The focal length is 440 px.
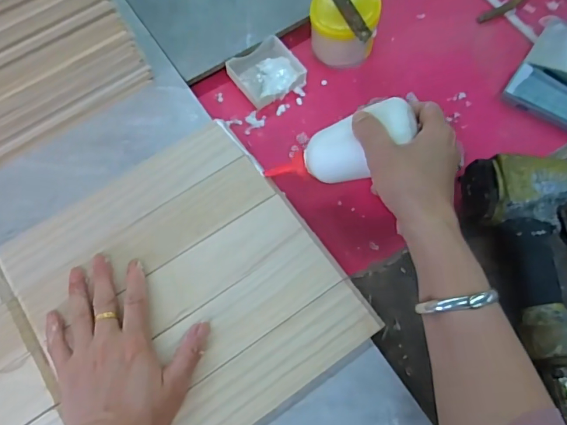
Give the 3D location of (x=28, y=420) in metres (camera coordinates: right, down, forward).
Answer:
(-0.227, 0.185, 0.383)

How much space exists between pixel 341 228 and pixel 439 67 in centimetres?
24.9

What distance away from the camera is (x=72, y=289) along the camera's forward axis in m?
0.41

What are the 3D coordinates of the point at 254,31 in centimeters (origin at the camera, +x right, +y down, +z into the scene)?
(-3.7, -22.4, 56.4)

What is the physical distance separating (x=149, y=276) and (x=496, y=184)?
34.3 centimetres

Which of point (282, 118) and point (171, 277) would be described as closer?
point (171, 277)

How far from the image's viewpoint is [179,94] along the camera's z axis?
52.5cm

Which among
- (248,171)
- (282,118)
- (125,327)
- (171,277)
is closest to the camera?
(125,327)

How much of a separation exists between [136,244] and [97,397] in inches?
5.84

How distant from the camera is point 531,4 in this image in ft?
1.94

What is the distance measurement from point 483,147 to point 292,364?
0.33m

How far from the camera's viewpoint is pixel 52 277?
0.43m

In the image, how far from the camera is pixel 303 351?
40.2 centimetres

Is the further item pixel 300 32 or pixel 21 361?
pixel 300 32

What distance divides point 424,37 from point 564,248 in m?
0.31

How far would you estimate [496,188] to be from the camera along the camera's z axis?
1.371ft

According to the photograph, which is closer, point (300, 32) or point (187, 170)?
point (187, 170)

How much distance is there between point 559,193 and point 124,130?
458mm

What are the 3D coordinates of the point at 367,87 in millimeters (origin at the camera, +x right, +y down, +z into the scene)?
(101, -151, 548)

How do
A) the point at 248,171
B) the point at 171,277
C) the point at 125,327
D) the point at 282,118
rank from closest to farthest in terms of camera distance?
the point at 125,327 → the point at 171,277 → the point at 248,171 → the point at 282,118

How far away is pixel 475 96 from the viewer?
0.53 metres

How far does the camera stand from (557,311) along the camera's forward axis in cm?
38.6

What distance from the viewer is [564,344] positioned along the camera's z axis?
36.4 cm
